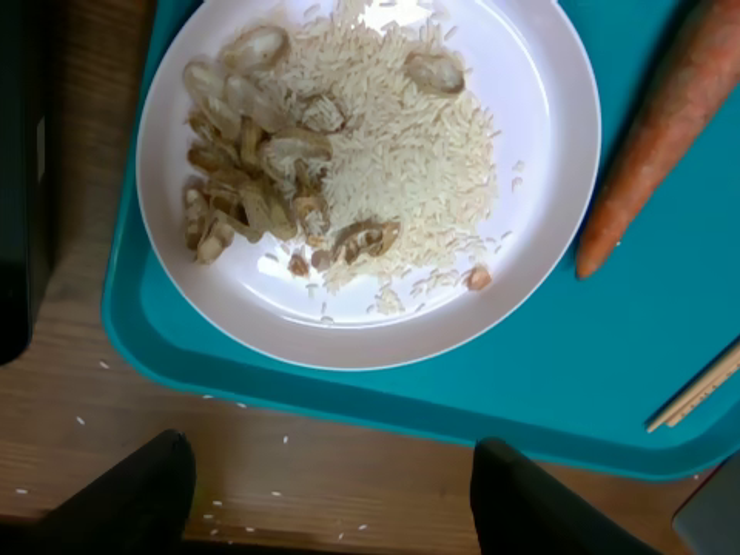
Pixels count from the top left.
### If a curtain were drawn across the photo starting from the right edge, would the white plate located at (515, 40) be hidden before the centre is?
yes

### If a conveyor moved the orange carrot located at (722, 36) sideways until it reached the gripper, would it carry the orange carrot located at (722, 36) right or left in the camera image?
left

